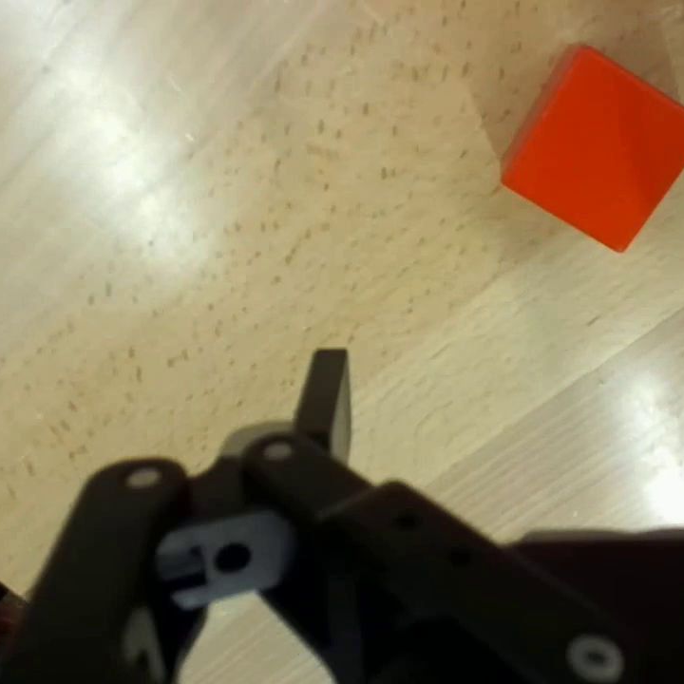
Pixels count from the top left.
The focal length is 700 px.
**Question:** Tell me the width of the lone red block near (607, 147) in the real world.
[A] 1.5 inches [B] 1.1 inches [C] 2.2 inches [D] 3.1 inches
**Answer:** A

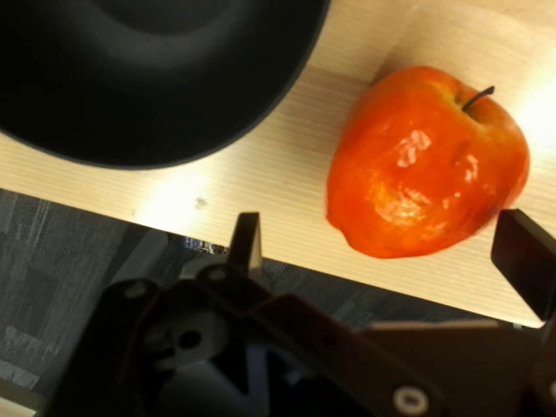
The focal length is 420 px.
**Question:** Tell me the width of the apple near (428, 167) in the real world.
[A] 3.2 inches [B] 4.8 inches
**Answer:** A

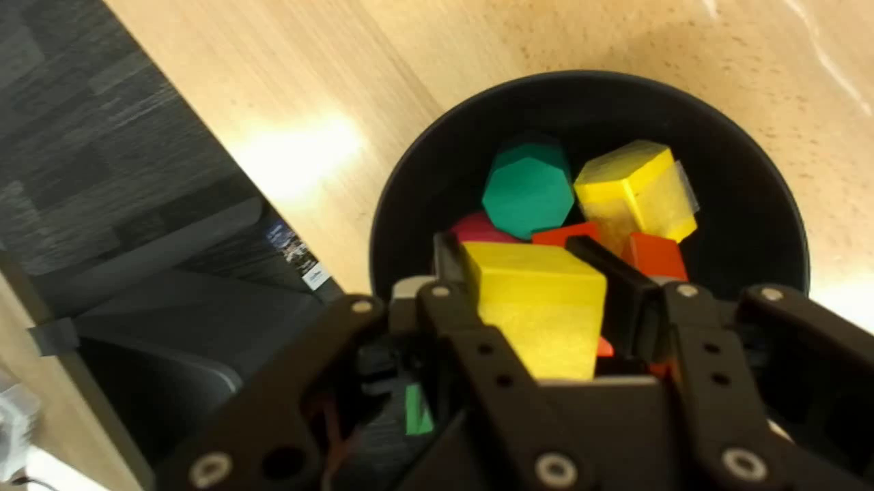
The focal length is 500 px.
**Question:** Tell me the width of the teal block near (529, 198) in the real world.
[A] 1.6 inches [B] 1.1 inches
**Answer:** A

